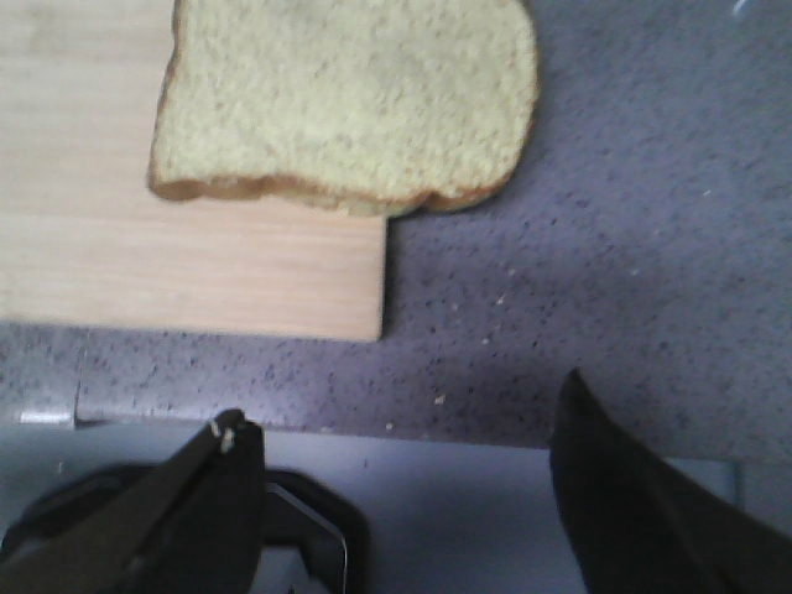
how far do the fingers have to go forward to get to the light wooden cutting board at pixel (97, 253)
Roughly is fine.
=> 0.12 m.
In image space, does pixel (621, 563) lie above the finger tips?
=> No.
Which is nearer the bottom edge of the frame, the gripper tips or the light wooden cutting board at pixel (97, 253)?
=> The gripper tips.
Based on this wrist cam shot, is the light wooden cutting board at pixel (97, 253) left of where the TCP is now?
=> Yes.
